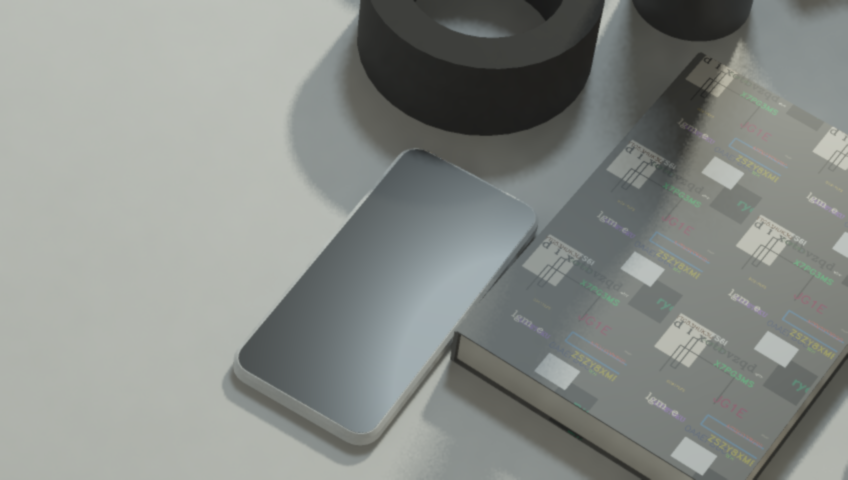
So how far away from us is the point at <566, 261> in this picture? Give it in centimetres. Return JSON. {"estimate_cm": 115.3}
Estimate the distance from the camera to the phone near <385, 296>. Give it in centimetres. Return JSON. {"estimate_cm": 115.1}
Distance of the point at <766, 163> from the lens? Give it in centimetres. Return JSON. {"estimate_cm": 119.5}
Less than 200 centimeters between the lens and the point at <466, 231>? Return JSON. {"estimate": true}
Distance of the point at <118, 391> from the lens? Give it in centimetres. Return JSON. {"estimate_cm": 112.0}
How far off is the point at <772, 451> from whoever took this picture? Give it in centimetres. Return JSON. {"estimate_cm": 112.7}
